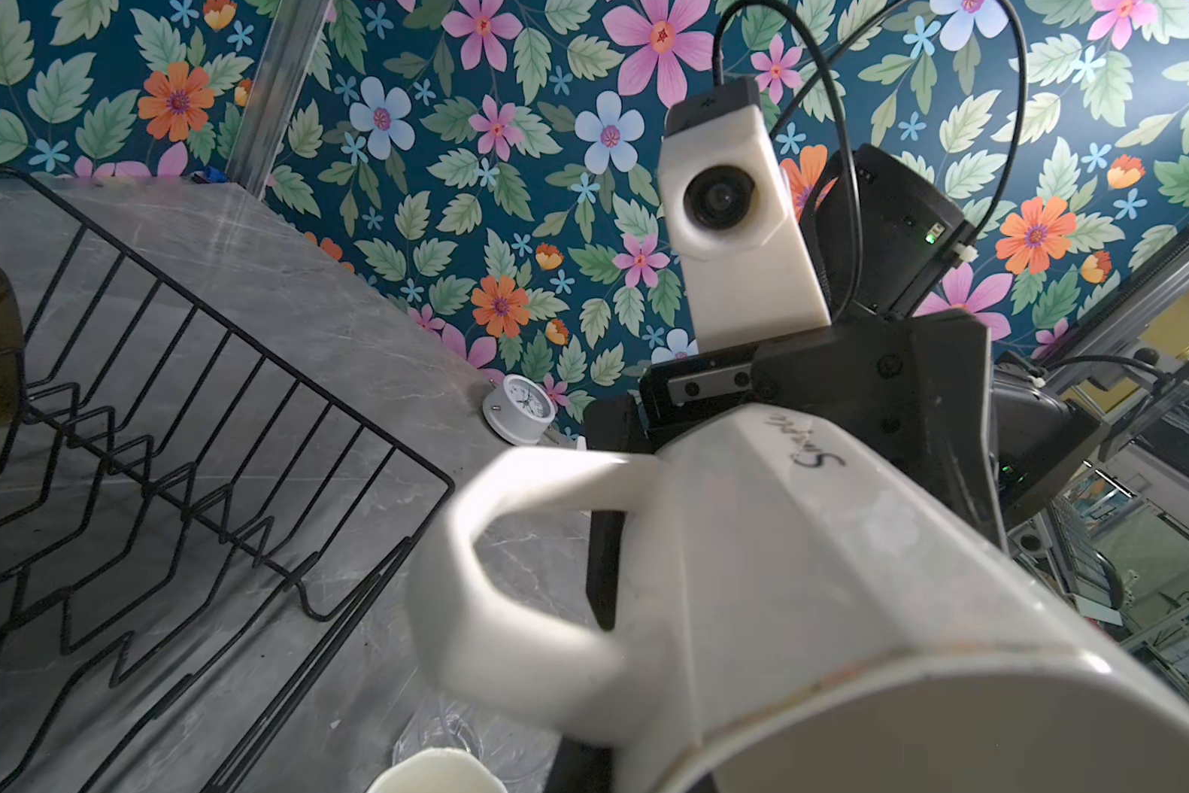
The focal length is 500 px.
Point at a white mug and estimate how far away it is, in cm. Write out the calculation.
Position in the image: (831, 656)
Edges: (413, 628), (1093, 628)
Size in the image = 1093 - 413 = 680 px
True size ≈ 8.4 cm
Distance = focal length × true size / size in the image = 500 × 8.4 / 680 = 6.2 cm
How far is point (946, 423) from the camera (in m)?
0.135
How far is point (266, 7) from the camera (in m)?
0.587
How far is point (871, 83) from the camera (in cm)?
59.1
